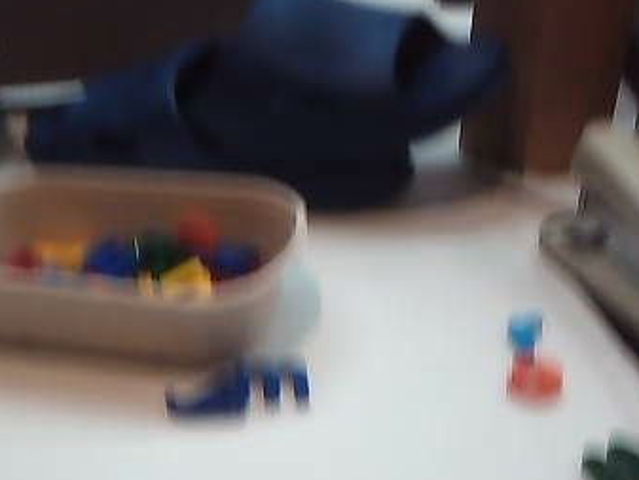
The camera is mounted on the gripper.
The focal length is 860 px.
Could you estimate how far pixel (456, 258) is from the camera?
48.4 cm

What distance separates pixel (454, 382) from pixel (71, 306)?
17.5 cm

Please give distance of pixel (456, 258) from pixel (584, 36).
15.5 cm

